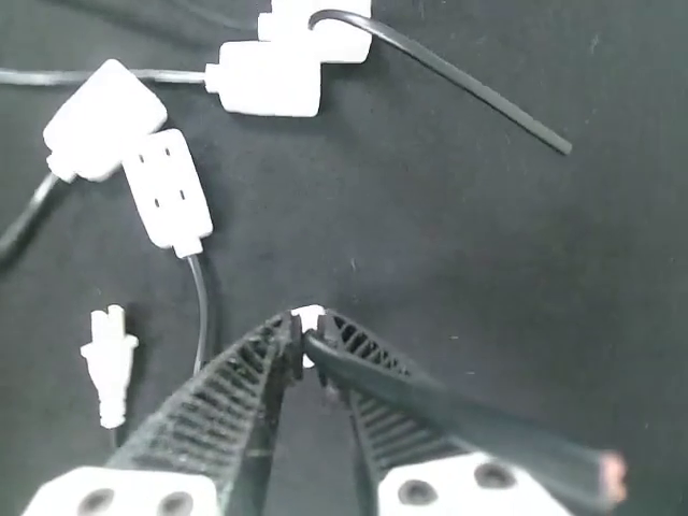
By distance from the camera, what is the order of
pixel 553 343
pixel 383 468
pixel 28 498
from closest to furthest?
1. pixel 383 468
2. pixel 28 498
3. pixel 553 343

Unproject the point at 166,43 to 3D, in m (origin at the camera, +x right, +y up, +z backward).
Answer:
(-0.084, 0.102, -0.242)

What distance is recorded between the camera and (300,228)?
242mm

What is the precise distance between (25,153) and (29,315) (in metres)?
0.07

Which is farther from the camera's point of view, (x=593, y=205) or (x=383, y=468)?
(x=593, y=205)

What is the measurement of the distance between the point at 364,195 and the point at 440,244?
0.152 feet

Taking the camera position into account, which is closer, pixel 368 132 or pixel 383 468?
pixel 383 468

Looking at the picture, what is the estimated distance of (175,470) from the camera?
0.08 meters

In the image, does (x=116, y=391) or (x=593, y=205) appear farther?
(x=593, y=205)

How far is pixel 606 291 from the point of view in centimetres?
26.0

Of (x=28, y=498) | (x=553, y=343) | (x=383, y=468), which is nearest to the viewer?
(x=383, y=468)

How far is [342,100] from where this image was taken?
250 millimetres

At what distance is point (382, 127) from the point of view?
0.826 ft

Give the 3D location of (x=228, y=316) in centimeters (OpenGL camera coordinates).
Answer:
(-5.2, -3.2, -23.4)

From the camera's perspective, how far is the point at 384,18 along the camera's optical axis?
25.8cm

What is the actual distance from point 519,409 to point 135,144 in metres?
0.22

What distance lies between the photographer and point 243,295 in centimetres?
23.6

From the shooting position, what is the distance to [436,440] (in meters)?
0.09

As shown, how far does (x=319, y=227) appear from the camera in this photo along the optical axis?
0.797 feet

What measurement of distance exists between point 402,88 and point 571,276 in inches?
5.23

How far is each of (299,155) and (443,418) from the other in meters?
0.18

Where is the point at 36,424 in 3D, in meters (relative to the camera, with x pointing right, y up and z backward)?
(-0.135, -0.078, -0.220)

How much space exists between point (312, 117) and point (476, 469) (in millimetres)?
201
